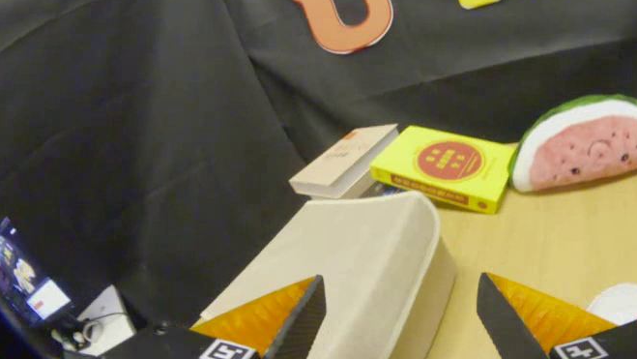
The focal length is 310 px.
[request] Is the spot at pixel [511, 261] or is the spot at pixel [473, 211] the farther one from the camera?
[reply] spot at pixel [473, 211]
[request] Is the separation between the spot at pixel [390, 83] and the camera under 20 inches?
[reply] No
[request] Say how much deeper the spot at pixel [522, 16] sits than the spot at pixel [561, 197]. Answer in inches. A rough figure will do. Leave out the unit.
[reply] 4
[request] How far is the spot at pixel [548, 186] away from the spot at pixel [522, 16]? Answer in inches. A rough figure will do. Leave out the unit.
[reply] 19
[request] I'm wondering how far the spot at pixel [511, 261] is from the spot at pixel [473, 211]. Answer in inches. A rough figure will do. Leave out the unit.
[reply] 6
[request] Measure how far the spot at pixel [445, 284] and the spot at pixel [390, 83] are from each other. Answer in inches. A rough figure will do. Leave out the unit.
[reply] 27
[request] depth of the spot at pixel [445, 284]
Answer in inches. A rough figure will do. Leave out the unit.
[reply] 15
